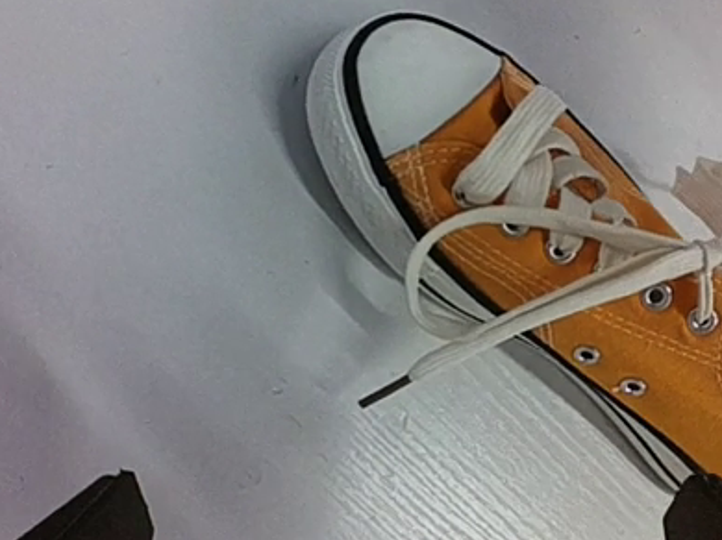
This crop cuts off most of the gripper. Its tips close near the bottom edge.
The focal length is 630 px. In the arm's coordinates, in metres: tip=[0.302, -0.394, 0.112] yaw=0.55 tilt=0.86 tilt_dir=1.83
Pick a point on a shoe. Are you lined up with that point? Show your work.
Shoe: at (519, 235)
Where the gripper would land if it went straight down: (314, 470)
Gap right in the image ≈ 0.053 m
Gap up in the image ≈ 0.072 m
Image right, in the arm's axes = (cos(yaw), sin(yaw)) = (cos(0.55), sin(0.55)) = (0.853, 0.523)
Image up, in the arm's axes = (-sin(yaw), cos(yaw)) = (-0.523, 0.853)
Move = gap right * image right + gap up * image up = 0.053 * (0.853, 0.523) + 0.072 * (-0.523, 0.853) = (0.008, 0.089) m
New position = tip + move = (0.302, -0.394) + (0.008, 0.089) = (0.310, -0.305) m
Distance to move = sqrt(0.008^2 + 0.089^2) = 0.089 m
Lined up (within 0.02 m)? 0.089 >= 0.02, so no
